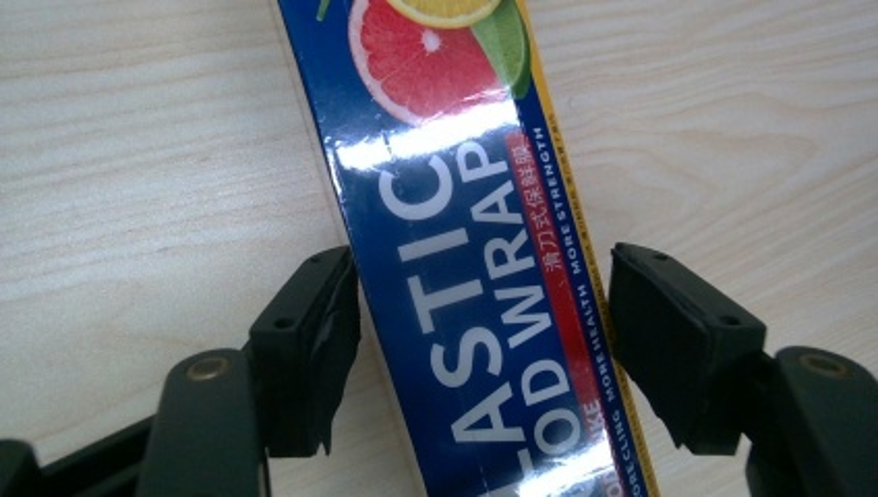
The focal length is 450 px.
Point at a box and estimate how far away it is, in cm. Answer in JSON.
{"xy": [464, 257], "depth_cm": 7.4}
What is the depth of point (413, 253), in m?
0.07
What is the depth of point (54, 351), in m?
0.12
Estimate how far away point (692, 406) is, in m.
0.07
